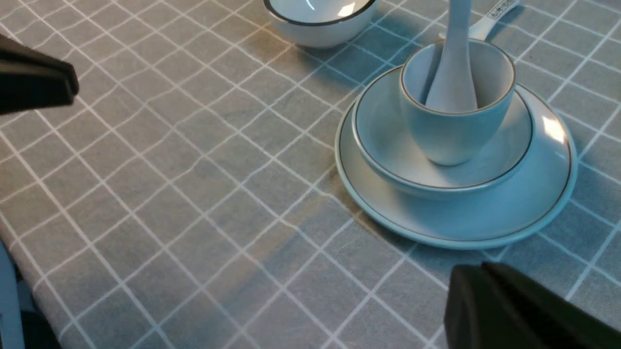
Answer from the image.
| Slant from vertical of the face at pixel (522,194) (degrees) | 79 |
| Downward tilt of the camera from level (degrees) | 54 |
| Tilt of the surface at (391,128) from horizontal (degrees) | 36 |
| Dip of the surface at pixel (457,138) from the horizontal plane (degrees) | 81 |
